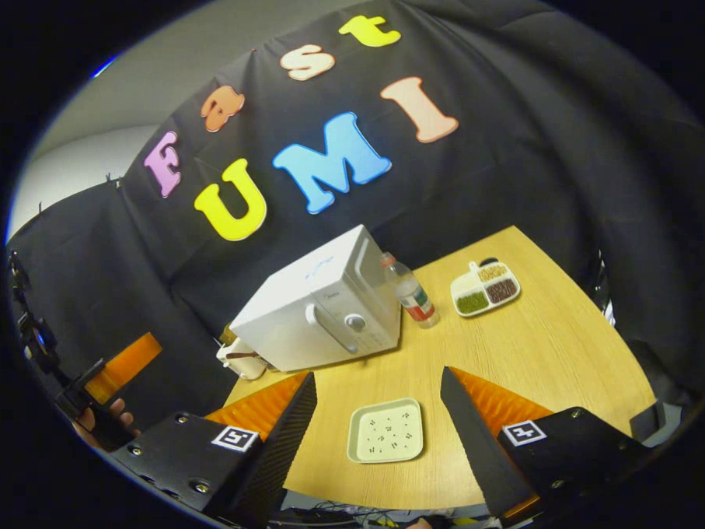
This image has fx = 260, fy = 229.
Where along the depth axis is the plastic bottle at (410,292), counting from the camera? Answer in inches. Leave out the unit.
19.7
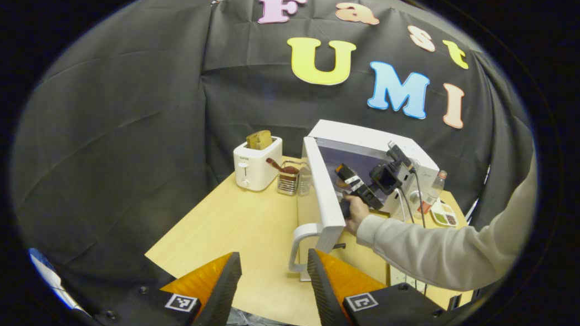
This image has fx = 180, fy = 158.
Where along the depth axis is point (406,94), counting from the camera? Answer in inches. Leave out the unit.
30.8
